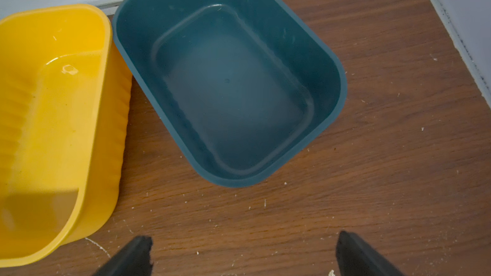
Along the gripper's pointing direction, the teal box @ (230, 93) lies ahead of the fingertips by 19.6 cm.
